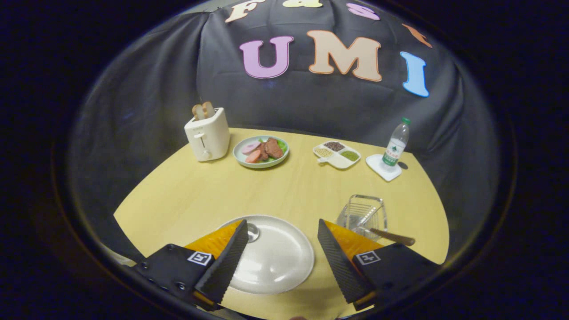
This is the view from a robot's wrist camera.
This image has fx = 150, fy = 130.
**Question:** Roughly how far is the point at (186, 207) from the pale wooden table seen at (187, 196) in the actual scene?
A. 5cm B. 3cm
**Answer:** A. 5cm

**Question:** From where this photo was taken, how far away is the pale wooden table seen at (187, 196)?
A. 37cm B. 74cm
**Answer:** A. 37cm

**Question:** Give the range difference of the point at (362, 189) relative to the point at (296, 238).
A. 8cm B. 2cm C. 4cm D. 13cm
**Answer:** D. 13cm

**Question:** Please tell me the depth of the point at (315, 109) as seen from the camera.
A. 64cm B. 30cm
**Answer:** A. 64cm

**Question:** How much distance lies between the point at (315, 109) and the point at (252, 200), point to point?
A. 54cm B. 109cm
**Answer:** A. 54cm

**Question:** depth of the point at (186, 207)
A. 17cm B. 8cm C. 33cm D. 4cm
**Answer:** C. 33cm

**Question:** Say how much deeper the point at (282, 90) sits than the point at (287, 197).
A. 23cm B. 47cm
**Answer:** A. 23cm

